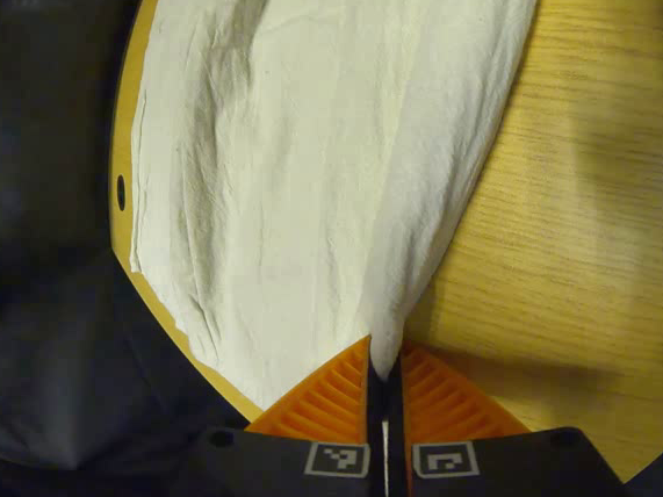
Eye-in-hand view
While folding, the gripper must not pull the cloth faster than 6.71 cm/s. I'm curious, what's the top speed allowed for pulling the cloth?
6.71 cm/s
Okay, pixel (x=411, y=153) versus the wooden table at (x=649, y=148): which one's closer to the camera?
the wooden table at (x=649, y=148)
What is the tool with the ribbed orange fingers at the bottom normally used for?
It is used for grasping and holding objects so they can be moved.
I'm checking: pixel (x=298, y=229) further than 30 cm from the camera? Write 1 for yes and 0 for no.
0
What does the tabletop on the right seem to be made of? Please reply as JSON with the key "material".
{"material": "wood"}
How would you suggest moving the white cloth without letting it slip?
Pinch its edge firmly and pull slowly.
